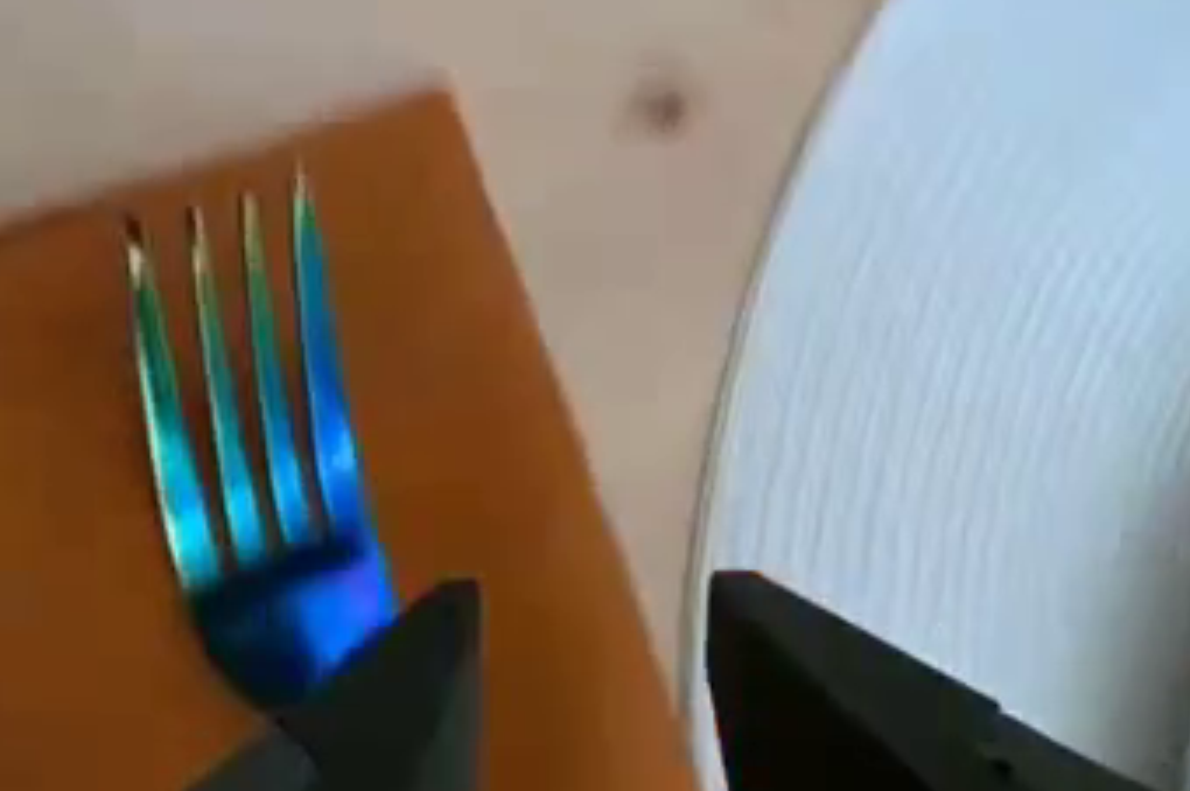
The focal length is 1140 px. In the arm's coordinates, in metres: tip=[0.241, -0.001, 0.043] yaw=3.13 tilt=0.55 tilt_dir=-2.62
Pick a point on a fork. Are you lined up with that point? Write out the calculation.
Fork: at (292, 596)
Spot straight below the gripper: (420, 551)
Offset right in the image ≈ -0.019 m
Offset up in the image ≈ -0.003 m
Image right, in the arm's axes = (cos(yaw), sin(yaw)) = (cos(3.13), sin(3.13)) = (-1.000, 0.012)
Image up, in the arm's axes = (-sin(yaw), cos(yaw)) = (-0.012, -1.000)
Move = offset right * image right + offset up * image up = -0.019 * (-1.000, 0.012) + (-0.003) * (-0.012, -1.000) = (0.019, 0.003) m
Goal = tip + move = (0.241, -0.001) + (0.019, 0.003) = (0.260, 0.002) m
Distance to move = sqrt(0.019^2 + 0.003^2) = 0.019 m
Lined up (within 0.02 m)? 0.019 < 0.02, so yes
